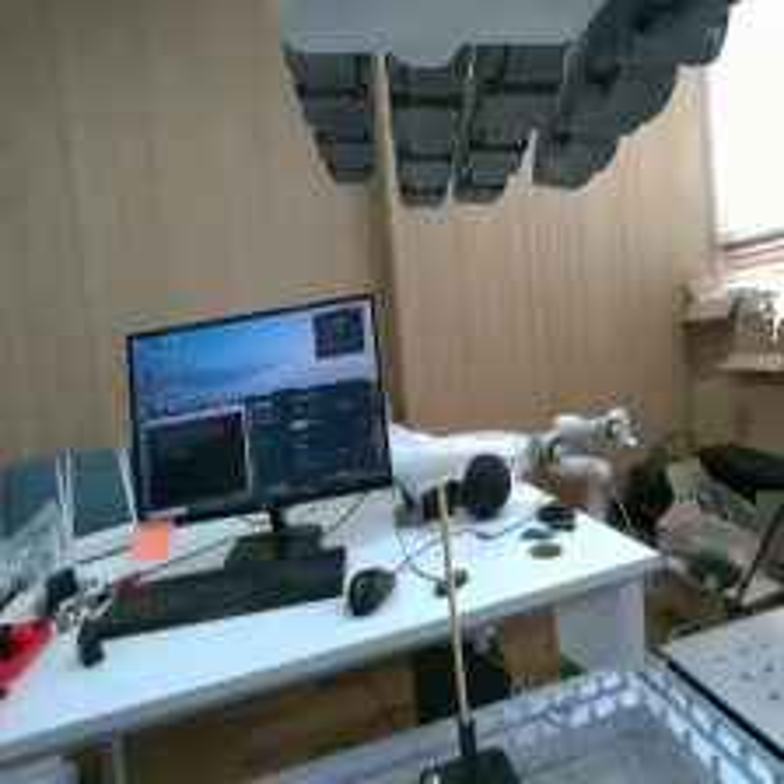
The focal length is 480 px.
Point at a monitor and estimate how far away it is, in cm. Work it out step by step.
Pixel: (278, 411)
Edges: (135, 429), (382, 401)
Span in pixels = √((382 - 135)² + (429 - 401)²) = 249 px
Actual span ≈ 53.4 cm
Depth = focal length × actual span / span in pixels = 480 × 53.4 / 249 = 102.9 cm
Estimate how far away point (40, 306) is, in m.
2.602
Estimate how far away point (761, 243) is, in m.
2.867
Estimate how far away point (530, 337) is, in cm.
288.2
